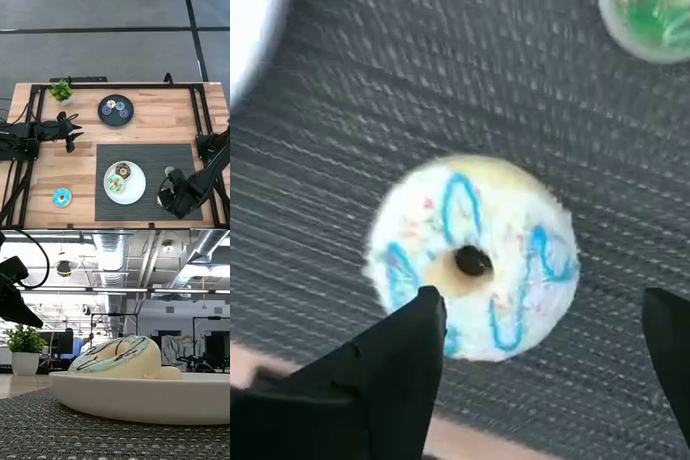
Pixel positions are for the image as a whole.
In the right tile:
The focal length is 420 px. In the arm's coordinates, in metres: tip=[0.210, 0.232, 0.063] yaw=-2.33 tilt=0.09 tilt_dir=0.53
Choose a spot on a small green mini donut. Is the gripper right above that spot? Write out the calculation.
Small green mini donut: at (674, 25)
Spot straight below the gripper: (547, 249)
Error right in the picture: about 0.039 m
Error up in the picture: about 0.073 m
Picture right, in the arm's axes = (cos(yaw), sin(yaw)) = (cos(-2.33), sin(-2.33)) = (-0.688, -0.725)
Picture up, in the arm's axes = (-sin(yaw), cos(yaw)) = (0.725, -0.688)
Move = error right * picture right + error up * picture up = 0.039 * (-0.688, -0.725) + 0.073 * (0.725, -0.688) = (0.026, -0.078) m
New position = tip + move = (0.210, 0.232) + (0.026, -0.078) = (0.236, 0.154) m
Distance to move = sqrt(0.026^2 + (-0.078)^2) = 0.082 m
Lined up (within 0.02 m)? 0.082 >= 0.02, so no
